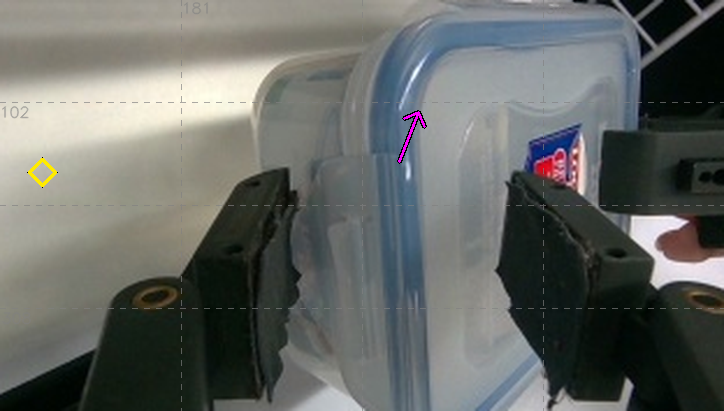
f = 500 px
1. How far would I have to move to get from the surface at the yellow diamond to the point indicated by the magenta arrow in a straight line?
4.6 inches.
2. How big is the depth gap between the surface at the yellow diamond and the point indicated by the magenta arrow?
2.1 inches.
